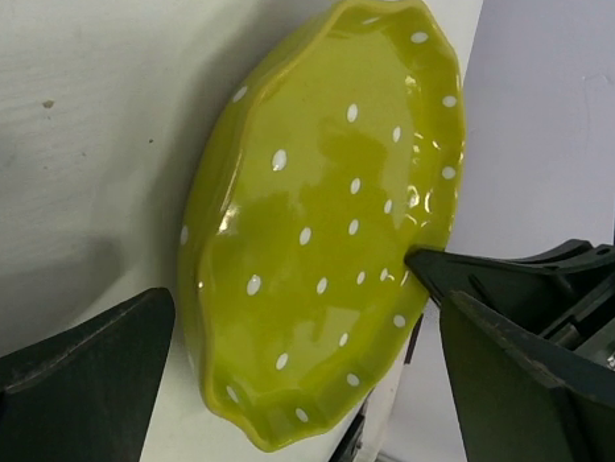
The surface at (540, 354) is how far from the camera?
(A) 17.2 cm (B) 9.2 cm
(B) 9.2 cm
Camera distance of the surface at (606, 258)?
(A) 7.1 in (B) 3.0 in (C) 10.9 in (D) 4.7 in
(C) 10.9 in
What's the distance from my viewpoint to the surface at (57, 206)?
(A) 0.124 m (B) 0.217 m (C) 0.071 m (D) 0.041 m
(A) 0.124 m
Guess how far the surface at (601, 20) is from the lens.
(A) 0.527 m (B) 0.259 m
(A) 0.527 m
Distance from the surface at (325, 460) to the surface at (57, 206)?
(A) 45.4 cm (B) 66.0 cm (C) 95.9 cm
(A) 45.4 cm
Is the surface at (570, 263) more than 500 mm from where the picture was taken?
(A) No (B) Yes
(A) No
